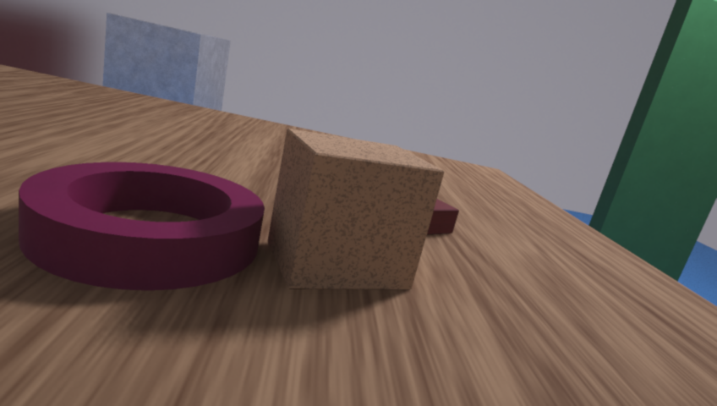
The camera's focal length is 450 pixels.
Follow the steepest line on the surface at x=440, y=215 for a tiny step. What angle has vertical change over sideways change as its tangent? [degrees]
about 89 deg
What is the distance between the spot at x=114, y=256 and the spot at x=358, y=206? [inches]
about 4.1 inches
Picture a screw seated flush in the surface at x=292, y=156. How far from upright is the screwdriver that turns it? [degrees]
about 90 deg
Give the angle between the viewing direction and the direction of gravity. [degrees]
about 74 deg
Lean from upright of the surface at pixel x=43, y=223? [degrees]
about 0 deg
